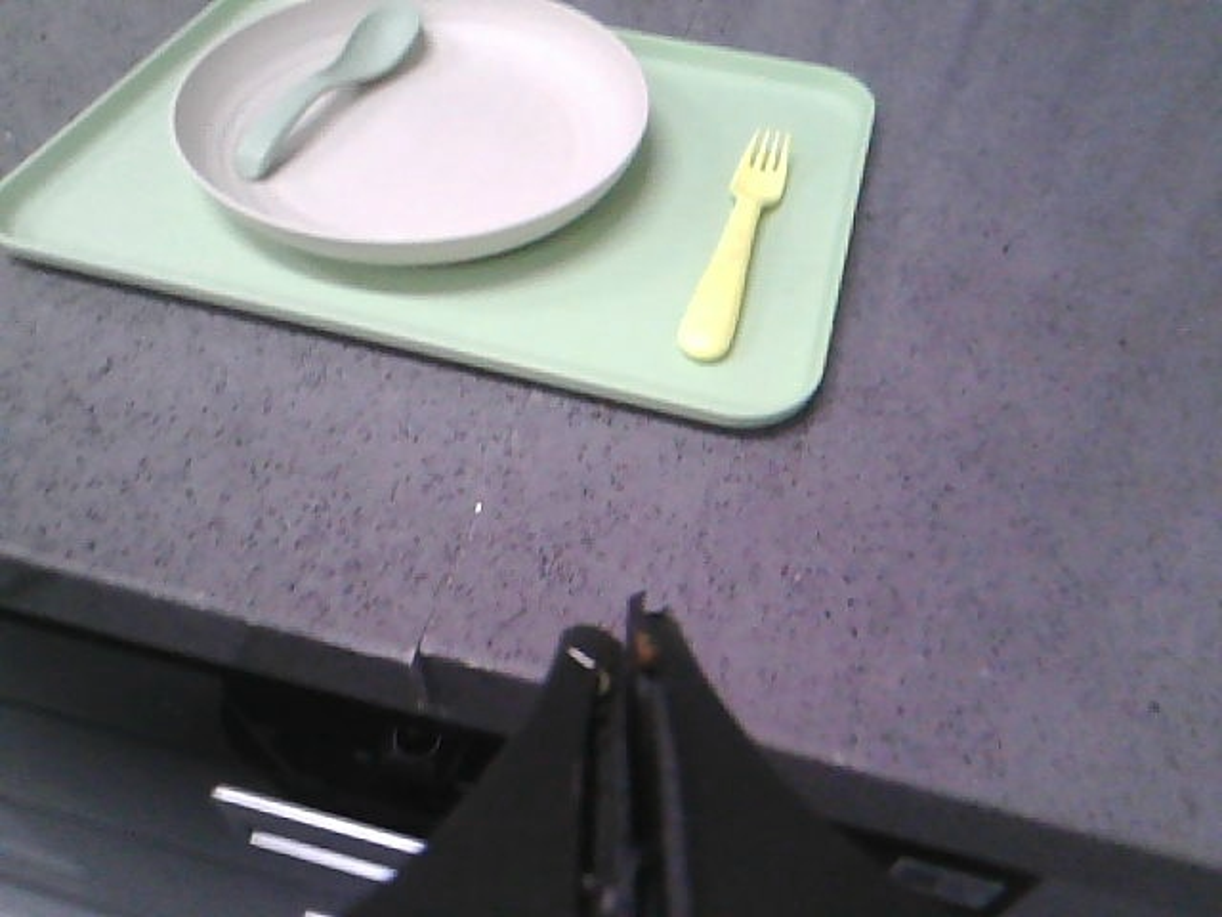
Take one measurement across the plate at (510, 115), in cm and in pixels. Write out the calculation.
Actual size ≈ 21.6 cm
Edge pixels: (174, 131), (642, 131)
Size in pixels = 642 − 174 = 468 px
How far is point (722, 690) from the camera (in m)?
0.297
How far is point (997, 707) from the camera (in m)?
0.297
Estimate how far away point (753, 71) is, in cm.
53.2
